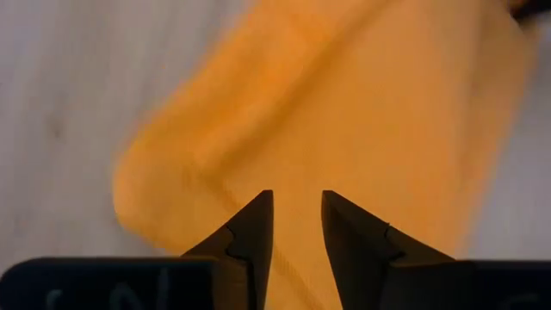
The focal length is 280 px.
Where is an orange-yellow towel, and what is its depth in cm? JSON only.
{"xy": [350, 99], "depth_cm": 17.1}
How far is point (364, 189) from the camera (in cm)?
16.8
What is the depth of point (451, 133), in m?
0.186
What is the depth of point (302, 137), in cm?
16.2
